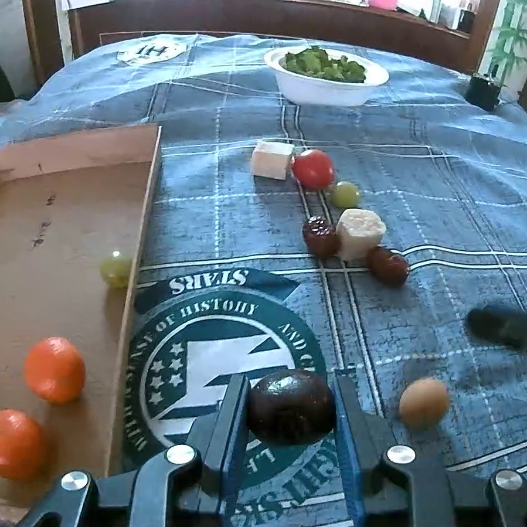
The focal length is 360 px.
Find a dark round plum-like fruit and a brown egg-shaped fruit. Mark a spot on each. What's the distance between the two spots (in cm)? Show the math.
Dark round plum-like fruit: pixel (291, 407), depth ≈ 10.4 cm
Brown egg-shaped fruit: pixel (424, 403), depth ≈ 16.3 cm
Gap in the image plane ≈ 6.8 cm
Depth gap = 16.3 − 10.4 = 5.9 cm
Straight-line distance = √(gap in the image plane² + depth gap²) = √(6.8² + 5.9²) = 9.0 cm
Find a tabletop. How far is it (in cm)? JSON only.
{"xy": [471, 201], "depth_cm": 30.6}
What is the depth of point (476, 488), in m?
0.067
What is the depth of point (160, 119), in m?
0.324
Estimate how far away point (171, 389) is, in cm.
17.5
